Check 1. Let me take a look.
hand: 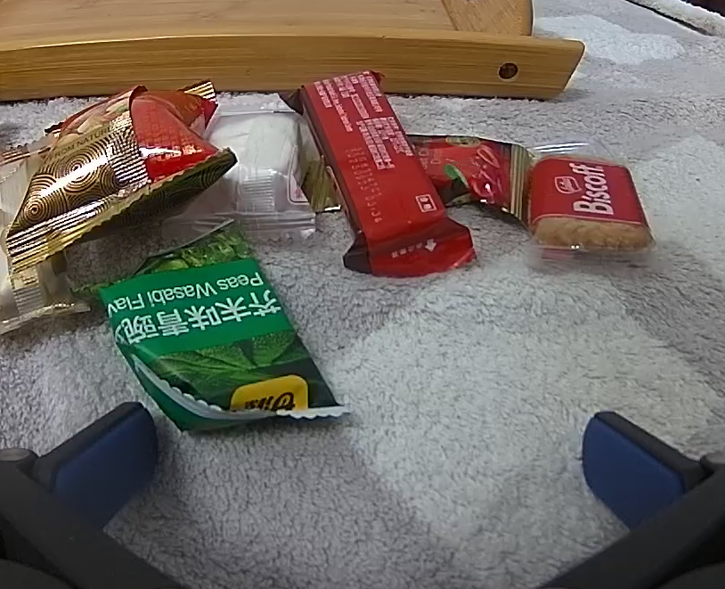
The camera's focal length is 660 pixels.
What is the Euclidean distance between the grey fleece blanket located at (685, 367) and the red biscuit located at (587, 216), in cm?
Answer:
5.2
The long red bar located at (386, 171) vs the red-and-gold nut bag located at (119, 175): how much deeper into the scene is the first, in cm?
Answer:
2.8
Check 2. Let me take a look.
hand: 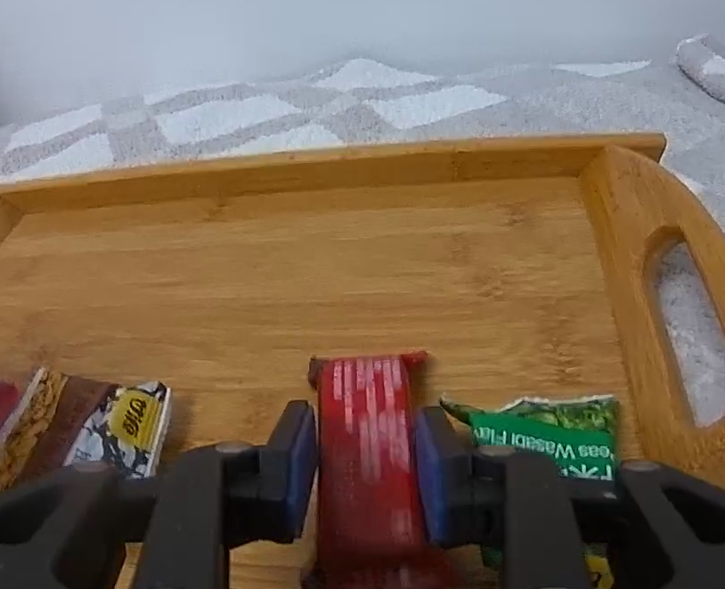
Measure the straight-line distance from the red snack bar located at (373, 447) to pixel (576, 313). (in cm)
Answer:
9.4
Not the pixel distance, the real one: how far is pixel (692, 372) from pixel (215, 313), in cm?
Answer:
17.0
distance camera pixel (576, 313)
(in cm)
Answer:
22.2
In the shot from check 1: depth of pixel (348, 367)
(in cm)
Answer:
16.6
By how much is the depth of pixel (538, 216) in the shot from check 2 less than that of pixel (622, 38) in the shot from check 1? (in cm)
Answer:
9.1
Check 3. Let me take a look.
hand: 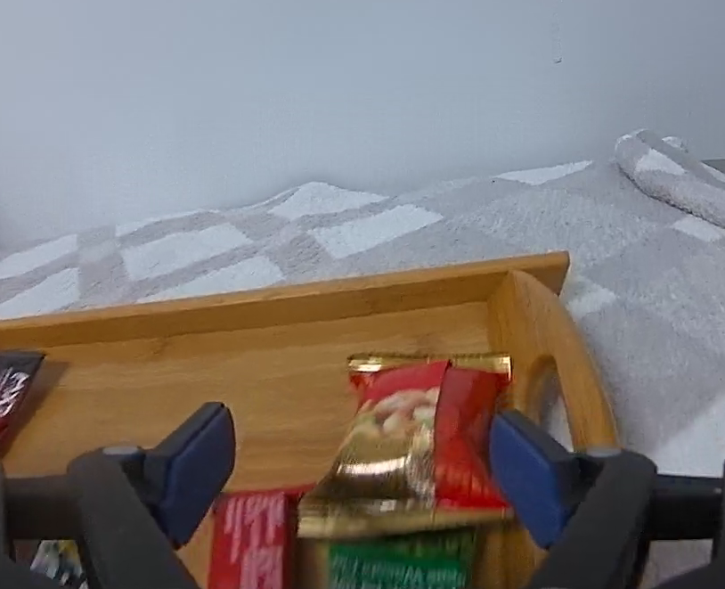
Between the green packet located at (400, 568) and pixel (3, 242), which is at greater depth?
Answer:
pixel (3, 242)
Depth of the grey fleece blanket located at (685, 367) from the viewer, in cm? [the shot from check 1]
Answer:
16.7
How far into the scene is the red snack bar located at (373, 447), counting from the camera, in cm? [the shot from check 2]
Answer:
17.1
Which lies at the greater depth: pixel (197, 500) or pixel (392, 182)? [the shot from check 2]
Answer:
pixel (392, 182)
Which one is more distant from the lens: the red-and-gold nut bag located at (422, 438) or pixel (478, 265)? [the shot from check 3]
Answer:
pixel (478, 265)
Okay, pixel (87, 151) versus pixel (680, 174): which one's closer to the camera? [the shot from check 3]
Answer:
pixel (680, 174)
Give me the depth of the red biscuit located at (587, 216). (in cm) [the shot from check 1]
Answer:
18.5
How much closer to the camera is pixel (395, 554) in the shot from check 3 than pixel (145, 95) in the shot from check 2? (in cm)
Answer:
37.0
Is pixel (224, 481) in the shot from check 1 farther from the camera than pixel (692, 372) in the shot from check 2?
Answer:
Nope
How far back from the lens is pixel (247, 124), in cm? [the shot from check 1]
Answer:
21.4
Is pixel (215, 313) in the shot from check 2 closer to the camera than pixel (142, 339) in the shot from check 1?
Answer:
Nope
